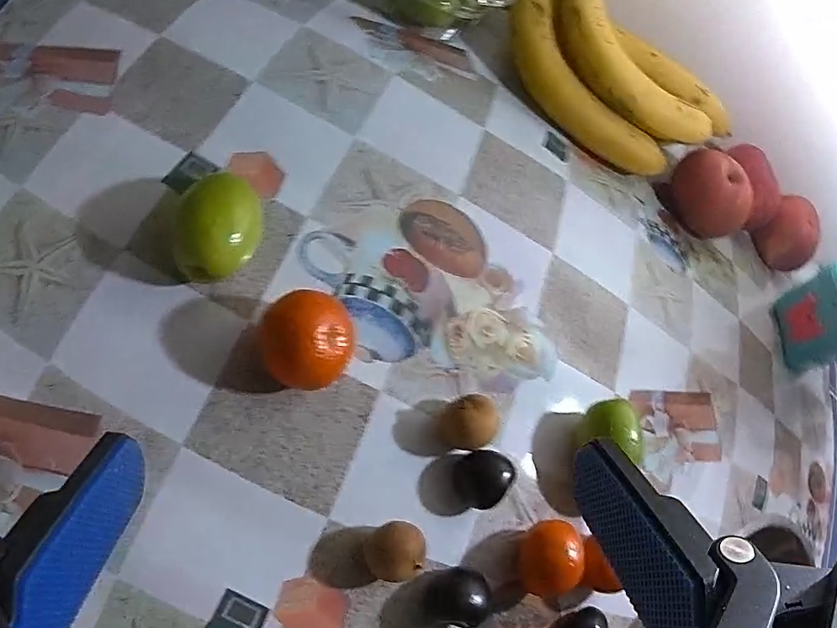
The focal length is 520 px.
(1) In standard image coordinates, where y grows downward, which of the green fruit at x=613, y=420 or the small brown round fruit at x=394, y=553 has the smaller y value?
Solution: the green fruit
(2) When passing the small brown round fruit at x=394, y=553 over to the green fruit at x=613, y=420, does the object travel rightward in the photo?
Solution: yes
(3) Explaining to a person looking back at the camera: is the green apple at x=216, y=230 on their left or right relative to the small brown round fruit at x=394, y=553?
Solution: right
